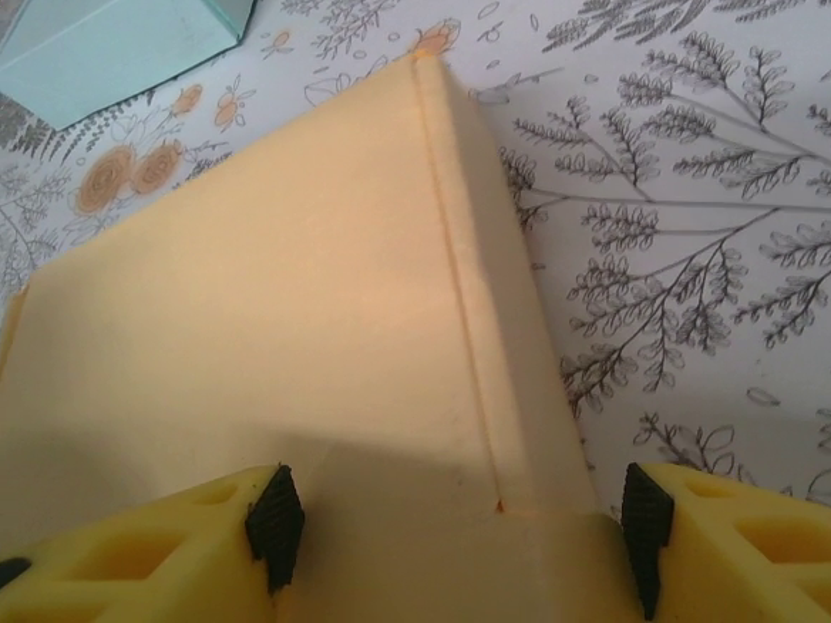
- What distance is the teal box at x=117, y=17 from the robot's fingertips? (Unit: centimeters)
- Around 27.5 cm.
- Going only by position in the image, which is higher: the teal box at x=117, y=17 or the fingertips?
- The teal box at x=117, y=17.
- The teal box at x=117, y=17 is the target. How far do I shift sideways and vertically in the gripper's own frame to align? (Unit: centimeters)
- Left by 15.6 cm, up by 7.5 cm.
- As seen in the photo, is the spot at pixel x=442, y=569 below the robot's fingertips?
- Yes.
